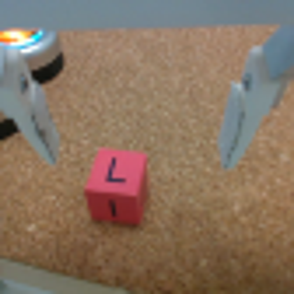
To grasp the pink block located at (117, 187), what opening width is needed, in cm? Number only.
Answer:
3.5
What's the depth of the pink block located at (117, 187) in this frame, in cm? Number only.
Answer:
22.5
